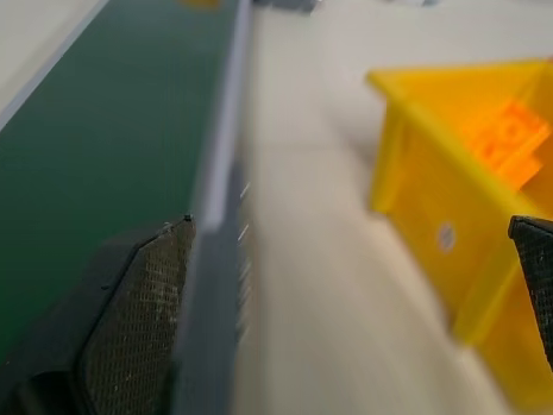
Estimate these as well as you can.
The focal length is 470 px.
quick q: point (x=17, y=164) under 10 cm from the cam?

No

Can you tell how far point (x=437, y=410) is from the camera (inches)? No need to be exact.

7 in

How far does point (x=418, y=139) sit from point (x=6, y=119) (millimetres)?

167 mm

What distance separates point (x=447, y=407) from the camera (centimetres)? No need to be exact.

18 cm

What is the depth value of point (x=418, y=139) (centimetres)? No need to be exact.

20 cm

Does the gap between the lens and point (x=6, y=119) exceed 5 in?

Yes

